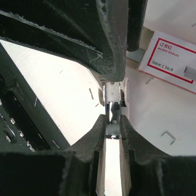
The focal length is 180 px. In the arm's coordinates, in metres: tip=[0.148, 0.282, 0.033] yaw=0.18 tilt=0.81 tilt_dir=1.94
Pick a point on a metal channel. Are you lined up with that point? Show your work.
Metal channel: at (112, 98)
Going straight down, the gripper lands at: (119, 111)
Error right in the picture ≈ -0.001 m
Error up in the picture ≈ 0.016 m
Picture right, in the arm's axes = (cos(yaw), sin(yaw)) = (cos(0.18), sin(0.18)) = (0.984, 0.179)
Picture up, in the arm's axes = (-sin(yaw), cos(yaw)) = (-0.179, 0.984)
Move = error right · picture right + error up · picture up = -0.001 · (0.984, 0.179) + 0.016 · (-0.179, 0.984) = (-0.004, 0.016) m
Target = tip + move = (0.148, 0.282) + (-0.004, 0.016) = (0.144, 0.298) m
Distance to move = √((-0.004)² + 0.016²) = 0.016 m
Lined up (within 0.02 m)? 0.016 < 0.02, so yes
